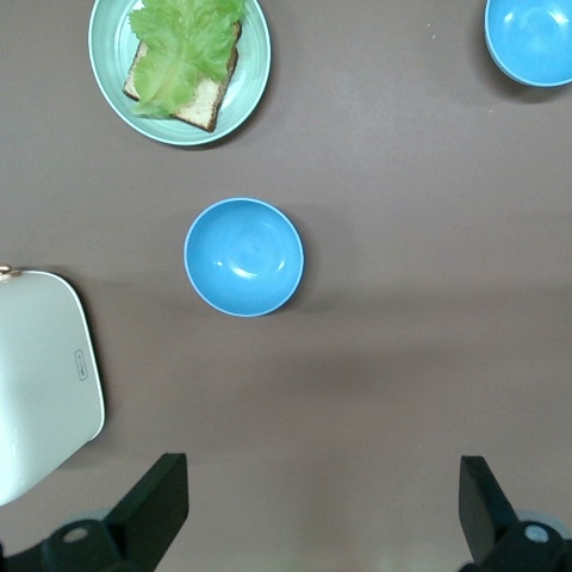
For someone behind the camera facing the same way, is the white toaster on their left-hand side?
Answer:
Yes.
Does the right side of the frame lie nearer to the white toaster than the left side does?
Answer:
No.
